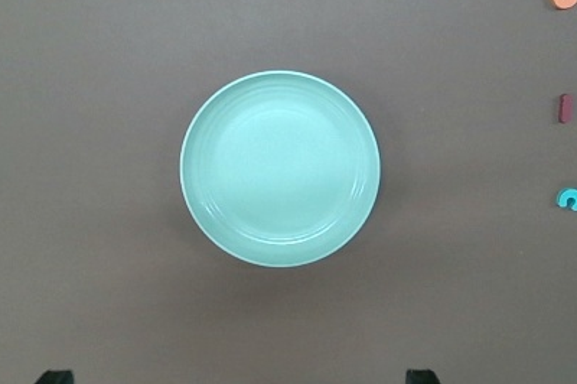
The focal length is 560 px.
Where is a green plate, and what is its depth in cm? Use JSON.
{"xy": [280, 168], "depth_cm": 57.0}
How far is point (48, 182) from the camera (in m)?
0.583
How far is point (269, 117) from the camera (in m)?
0.561
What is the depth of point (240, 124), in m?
0.563
